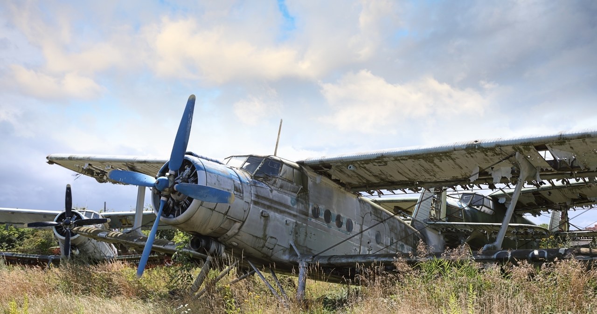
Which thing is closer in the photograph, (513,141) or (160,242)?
(513,141)

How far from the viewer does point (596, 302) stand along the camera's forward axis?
6527 millimetres

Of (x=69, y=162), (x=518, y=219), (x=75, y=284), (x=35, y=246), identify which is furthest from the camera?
(x=35, y=246)

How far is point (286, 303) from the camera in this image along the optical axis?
8.53 m

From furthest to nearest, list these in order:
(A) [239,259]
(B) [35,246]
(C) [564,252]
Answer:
1. (B) [35,246]
2. (A) [239,259]
3. (C) [564,252]

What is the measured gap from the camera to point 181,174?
8.98 m

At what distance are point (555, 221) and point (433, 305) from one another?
16.3m

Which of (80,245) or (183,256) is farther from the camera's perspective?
(80,245)

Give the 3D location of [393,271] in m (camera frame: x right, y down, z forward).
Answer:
(1.99, 2.40, 10.02)

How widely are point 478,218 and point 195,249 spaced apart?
496 inches

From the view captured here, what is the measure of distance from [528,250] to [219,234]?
560 centimetres

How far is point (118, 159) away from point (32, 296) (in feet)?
16.1

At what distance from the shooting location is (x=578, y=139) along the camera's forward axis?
8.58m

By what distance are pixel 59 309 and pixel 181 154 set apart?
3.58 metres

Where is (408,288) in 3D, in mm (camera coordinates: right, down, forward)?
(1762, 2106, 7676)

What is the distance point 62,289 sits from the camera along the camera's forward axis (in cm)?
1141

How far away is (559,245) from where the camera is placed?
49.3ft

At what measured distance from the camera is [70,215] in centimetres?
1628

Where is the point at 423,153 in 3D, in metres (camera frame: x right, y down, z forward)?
(2.57, -0.07, 9.81)

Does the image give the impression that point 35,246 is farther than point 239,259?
Yes

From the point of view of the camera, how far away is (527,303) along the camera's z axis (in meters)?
6.57

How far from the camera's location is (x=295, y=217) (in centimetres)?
1030

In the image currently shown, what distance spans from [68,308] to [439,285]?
6605 millimetres
